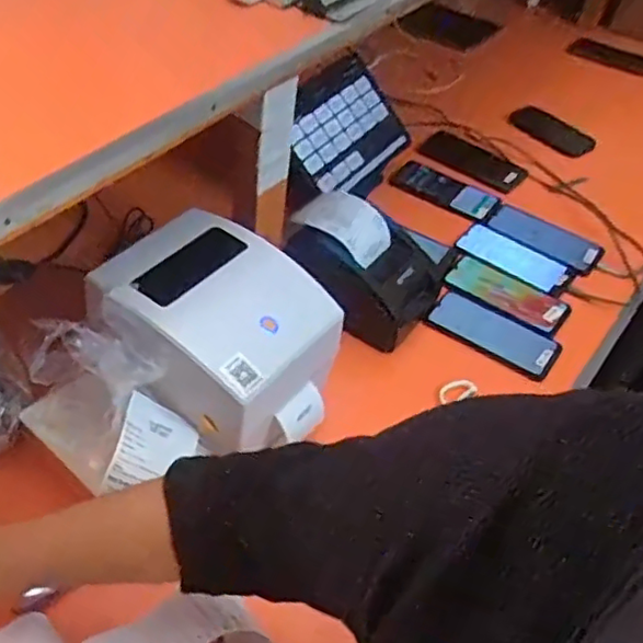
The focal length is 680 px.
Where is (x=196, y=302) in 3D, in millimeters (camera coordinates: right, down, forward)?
(-119, -17, 639)

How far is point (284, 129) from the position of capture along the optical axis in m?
0.75

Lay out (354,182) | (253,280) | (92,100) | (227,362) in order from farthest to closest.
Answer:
(354,182)
(92,100)
(253,280)
(227,362)

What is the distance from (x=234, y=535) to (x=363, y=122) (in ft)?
2.72

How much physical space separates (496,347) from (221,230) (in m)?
0.40

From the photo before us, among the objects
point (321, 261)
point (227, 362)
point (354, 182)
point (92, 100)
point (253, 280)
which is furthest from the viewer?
point (354, 182)

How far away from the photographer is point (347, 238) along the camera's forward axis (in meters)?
0.87

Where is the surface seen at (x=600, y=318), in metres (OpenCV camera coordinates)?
(0.391, 0.000, 1.008)

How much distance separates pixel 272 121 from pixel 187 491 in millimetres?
429

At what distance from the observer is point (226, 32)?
990 mm

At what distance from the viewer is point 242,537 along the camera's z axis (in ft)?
1.44

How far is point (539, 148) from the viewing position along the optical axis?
1.28 metres

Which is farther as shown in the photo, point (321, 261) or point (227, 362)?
point (321, 261)

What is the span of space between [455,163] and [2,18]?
73.1cm

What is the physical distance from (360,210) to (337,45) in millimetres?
201

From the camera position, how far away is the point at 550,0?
194.8 centimetres

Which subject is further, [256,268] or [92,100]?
[92,100]

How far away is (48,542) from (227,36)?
0.75m

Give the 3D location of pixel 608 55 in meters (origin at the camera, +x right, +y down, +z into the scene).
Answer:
(0.616, -0.570, 1.624)

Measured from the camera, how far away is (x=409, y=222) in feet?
3.89

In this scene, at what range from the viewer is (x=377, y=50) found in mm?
1466

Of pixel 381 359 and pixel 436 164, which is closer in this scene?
pixel 381 359

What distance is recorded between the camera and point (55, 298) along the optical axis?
88.2 cm
